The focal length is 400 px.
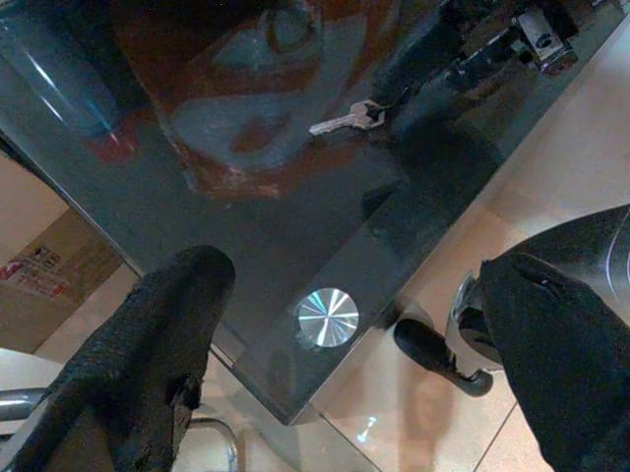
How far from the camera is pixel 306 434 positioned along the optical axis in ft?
2.172

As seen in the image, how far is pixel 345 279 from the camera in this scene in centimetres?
18.4

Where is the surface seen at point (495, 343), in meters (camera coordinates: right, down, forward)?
(0.041, 0.025, 0.093)

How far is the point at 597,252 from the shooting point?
0.279 metres

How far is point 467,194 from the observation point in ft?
0.680

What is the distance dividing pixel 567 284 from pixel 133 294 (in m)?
0.082

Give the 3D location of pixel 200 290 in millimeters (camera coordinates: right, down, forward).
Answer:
(-24, 11, 81)

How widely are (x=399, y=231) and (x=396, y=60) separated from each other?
0.109 meters

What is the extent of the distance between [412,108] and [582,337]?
7.13 inches

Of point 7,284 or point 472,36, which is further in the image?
point 7,284

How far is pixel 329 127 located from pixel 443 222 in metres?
0.083

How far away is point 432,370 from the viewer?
2.231 ft

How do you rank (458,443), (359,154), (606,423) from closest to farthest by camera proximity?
(606,423)
(359,154)
(458,443)

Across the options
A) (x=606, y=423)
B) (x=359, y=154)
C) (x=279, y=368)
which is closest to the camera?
(x=606, y=423)

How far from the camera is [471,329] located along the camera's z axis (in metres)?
0.422

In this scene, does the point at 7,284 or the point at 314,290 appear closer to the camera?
the point at 314,290

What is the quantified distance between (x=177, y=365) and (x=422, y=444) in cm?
68.3

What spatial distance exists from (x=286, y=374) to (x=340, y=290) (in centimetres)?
4.3

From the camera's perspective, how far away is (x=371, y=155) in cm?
21.6

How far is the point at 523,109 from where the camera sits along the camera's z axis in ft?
0.720

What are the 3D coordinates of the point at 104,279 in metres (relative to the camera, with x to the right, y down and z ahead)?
(-0.449, 0.088, 0.830)

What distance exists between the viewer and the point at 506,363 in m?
0.087

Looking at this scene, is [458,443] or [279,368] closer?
[279,368]
